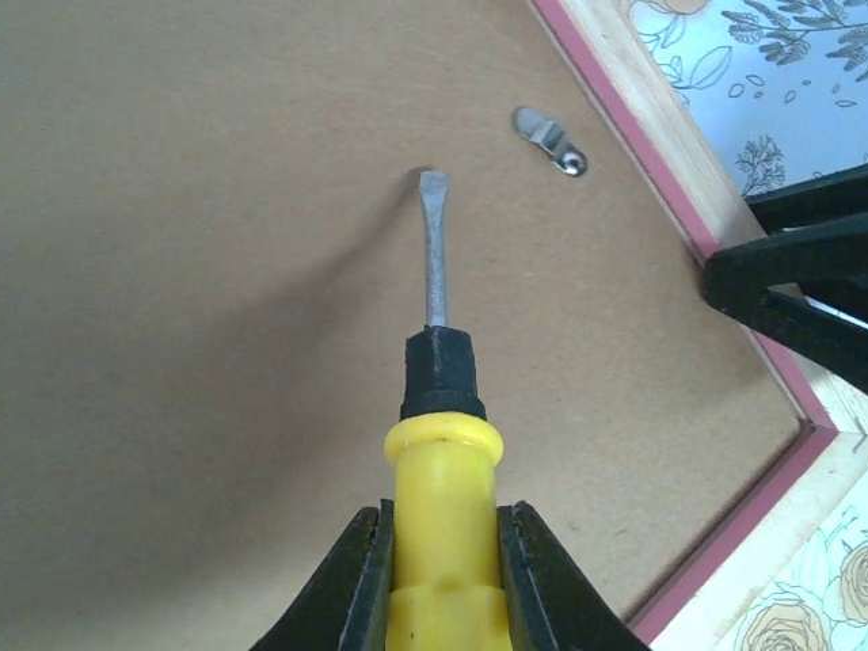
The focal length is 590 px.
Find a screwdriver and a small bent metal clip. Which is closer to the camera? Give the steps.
Screwdriver: at (445, 444), depth ≈ 8.9 cm
Small bent metal clip: at (540, 129), depth ≈ 15.0 cm
Compare the depths: 8.9 < 15.0
Closer: screwdriver
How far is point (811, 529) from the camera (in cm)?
16.7
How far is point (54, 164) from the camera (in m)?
0.126
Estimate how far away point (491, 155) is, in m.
0.149
